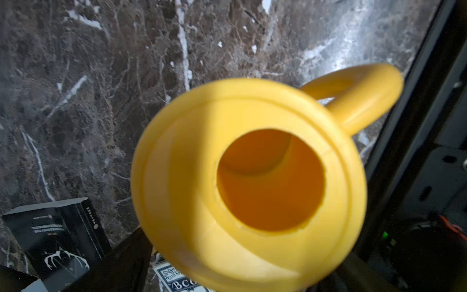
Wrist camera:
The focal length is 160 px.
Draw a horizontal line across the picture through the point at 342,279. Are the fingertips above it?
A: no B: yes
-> B
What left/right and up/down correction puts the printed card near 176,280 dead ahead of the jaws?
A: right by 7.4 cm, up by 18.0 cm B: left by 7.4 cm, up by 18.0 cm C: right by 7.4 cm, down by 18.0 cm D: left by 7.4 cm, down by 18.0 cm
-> D
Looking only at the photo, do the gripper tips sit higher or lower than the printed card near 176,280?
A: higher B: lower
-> A
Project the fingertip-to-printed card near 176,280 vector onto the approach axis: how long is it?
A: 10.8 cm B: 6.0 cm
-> B
